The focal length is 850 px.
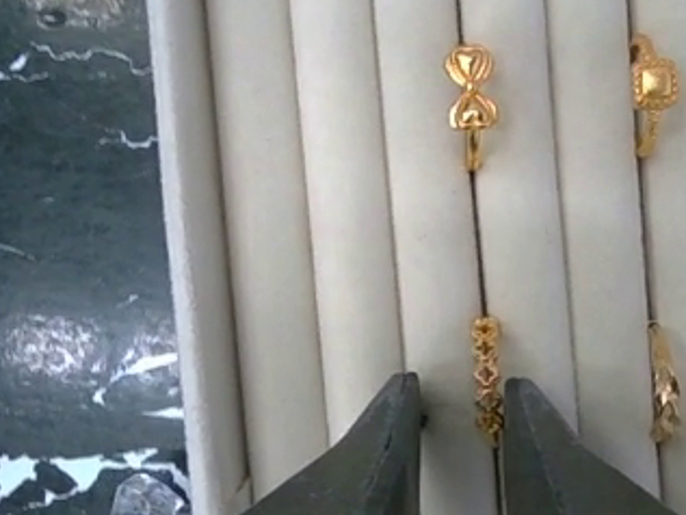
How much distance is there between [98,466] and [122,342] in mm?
25

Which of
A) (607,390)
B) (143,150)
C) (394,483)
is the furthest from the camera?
(143,150)

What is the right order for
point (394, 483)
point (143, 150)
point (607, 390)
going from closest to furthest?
1. point (394, 483)
2. point (607, 390)
3. point (143, 150)

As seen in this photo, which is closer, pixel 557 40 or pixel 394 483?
pixel 394 483

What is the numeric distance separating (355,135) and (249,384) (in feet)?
0.15

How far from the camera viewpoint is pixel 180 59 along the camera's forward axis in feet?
0.48

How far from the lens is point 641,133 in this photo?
0.14 meters

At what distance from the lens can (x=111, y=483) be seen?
173 millimetres

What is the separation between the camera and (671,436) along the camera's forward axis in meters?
0.14

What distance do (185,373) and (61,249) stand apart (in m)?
0.05

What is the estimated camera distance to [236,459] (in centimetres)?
14.9

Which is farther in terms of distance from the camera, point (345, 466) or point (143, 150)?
point (143, 150)

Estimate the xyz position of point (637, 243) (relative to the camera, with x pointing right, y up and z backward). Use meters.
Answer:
(0.051, 0.003, -0.142)

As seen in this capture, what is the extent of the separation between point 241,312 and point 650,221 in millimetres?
74

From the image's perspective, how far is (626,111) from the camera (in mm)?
142

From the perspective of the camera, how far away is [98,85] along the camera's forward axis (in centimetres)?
17.3

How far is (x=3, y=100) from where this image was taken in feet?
0.58

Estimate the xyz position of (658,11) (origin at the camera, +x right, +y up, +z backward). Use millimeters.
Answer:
(55, 43, -142)

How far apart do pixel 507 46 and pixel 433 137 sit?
2.0cm

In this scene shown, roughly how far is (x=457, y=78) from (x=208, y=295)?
55mm

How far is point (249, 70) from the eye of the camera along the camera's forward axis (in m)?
0.15

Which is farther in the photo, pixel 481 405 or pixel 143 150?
pixel 143 150

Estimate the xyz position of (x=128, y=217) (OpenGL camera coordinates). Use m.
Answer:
(-0.041, 0.008, -0.172)
